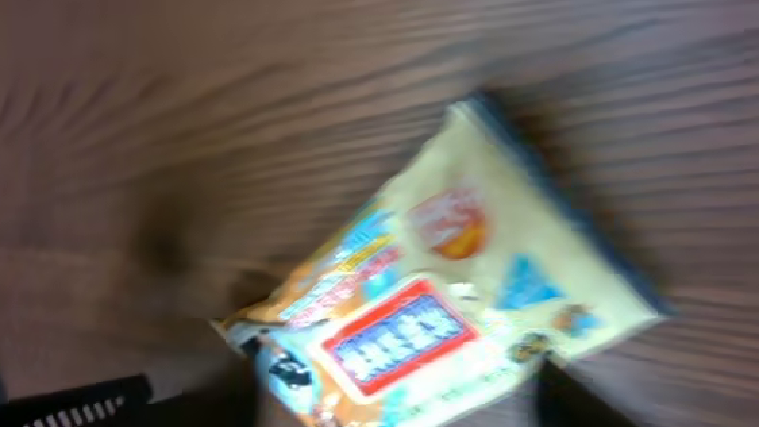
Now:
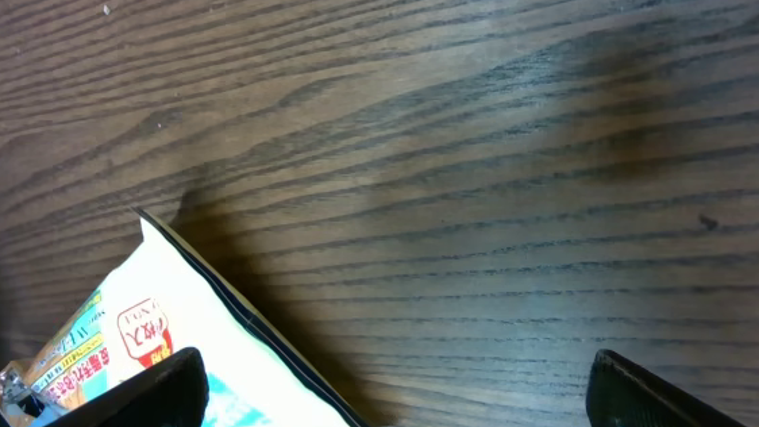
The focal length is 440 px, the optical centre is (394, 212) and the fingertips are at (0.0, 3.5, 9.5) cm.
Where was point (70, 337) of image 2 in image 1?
[343, 246]
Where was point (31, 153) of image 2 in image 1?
[289, 77]
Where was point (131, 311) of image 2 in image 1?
[424, 206]
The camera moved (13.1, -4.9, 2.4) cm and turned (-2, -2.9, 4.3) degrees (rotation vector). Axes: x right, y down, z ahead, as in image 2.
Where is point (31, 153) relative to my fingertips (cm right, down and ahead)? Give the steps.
Match in image 1: (289, 77)
Lens distortion: small
Without the rotation = (289, 77) rotated by (2, 2.9, -4.3) degrees = (301, 69)
Shift in x = 301 - 31 = 270 px
Pixels from centre = 301 - 394 = -93 px
Depth = (focal length · move right - pixels from centre · move ahead) / shift = (440 · 13.1 - (-93) · 2.4) / 270 = (5764 - (-223.2)) / 270 = 5987.2 / 270 = 22.2 cm
Right of the camera ≈ -18.6 cm
Down from the camera ≈ -3.0 cm
From the fingertips = (right, down, depth) - fingertips = (-18.6, -3.0, 22.2) - (0.0, 3.5, 9.5) = (-18.6, -6.5, 12.7) cm
Between the fingers? no
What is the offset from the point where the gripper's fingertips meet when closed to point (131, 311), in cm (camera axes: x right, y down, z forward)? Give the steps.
Match in image 1: (424, 206)
Lens distortion: small
Without the rotation = (424, 206) rotated by (2, 2.9, -4.3) degrees = (445, 187)
Shift in x = 445 - 131 = 314 px
Pixels from centre = 445 - 394 = 51 px
Depth = (focal length · move right - pixels from centre · move ahead) / shift = (440 · 13.1 - 51 · 2.4) / 314 = (5764 - 122.4) / 314 = 5641.6 / 314 = 18.0 cm
Right of the camera = (x - centre x) · depth / focal length = (131 - 394) · 18.0 / 440 = -10.8 cm
Down from the camera = (y - centre y) · depth / focal length = (311 - 212) · 18.0 / 440 = 4.0 cm
From the fingertips = (right, down, depth) - fingertips = (-10.8, 4.0, 18.0) - (0.0, 3.5, 9.5) = (-10.8, 0.5, 8.5) cm
Between the fingers? no
